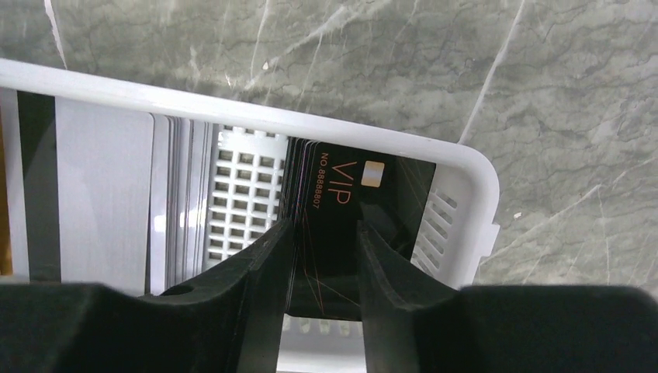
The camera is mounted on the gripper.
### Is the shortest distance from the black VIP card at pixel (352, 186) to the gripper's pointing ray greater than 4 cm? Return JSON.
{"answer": false}

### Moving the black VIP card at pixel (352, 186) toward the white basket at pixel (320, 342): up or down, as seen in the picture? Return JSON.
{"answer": "down"}

